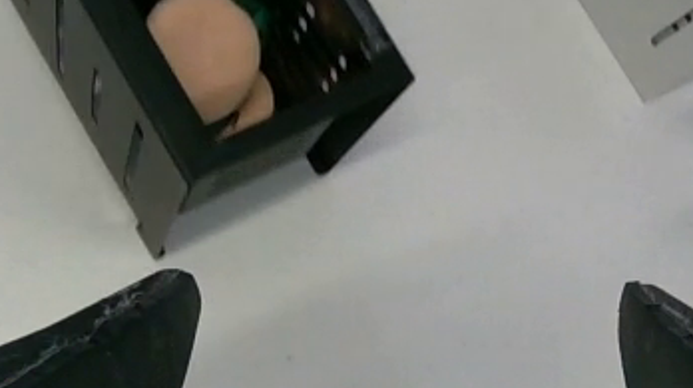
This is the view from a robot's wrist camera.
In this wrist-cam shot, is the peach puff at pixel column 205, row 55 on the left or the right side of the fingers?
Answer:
left
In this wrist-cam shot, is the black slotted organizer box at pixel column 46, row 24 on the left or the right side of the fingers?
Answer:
left
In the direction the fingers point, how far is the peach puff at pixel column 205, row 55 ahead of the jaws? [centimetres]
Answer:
17.7
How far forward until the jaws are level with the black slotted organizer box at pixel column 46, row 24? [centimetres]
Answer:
19.6
